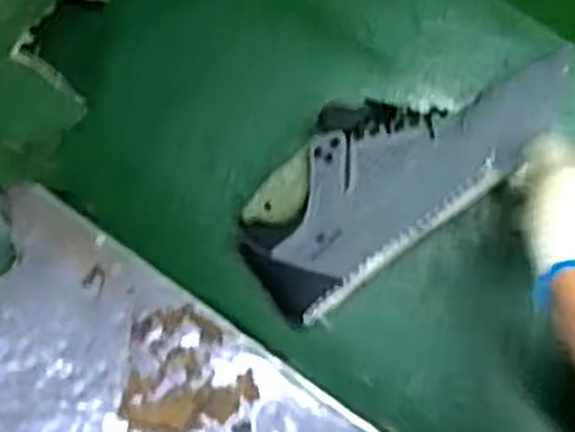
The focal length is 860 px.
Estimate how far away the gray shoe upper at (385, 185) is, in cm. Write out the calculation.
Opposite edges: (256, 277), (565, 46)
Physical size ≈ 32.3 cm
Apparent size = sqrt((565 - 256)^2 + (277 - 46)^2) = 386 px
Distance from the camera = focal length * physical size / apparent size = 860 * 32.3 / 386 = 72.0 cm
